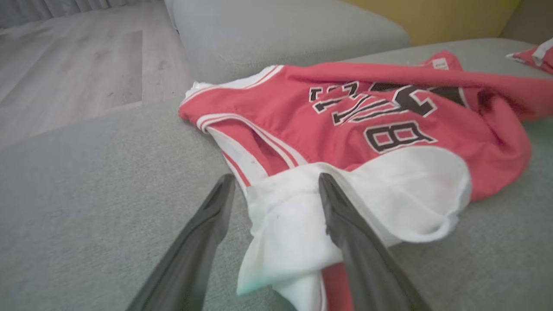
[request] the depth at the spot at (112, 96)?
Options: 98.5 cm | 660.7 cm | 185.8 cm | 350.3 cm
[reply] 98.5 cm
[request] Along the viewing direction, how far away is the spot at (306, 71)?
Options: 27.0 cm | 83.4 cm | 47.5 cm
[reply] 27.0 cm
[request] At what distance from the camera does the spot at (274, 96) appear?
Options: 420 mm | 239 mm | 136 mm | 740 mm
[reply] 239 mm
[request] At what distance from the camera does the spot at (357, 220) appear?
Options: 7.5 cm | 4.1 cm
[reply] 7.5 cm
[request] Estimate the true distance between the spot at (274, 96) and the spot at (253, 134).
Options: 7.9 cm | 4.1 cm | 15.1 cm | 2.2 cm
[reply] 7.9 cm
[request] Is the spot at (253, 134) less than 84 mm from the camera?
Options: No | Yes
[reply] No
